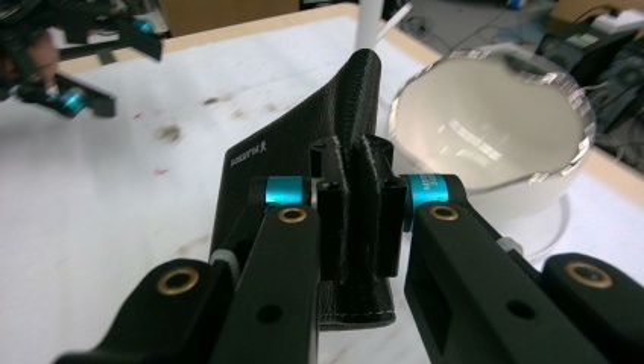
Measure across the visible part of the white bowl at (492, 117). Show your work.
Real size ≈ 13.0 cm
Edges: (408, 82), (578, 173)
Size in the image = √((578 − 408)² + (173 − 82)²) = 193 px
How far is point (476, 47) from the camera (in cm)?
190.7
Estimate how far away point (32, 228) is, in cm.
25.9
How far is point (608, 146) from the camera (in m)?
1.32
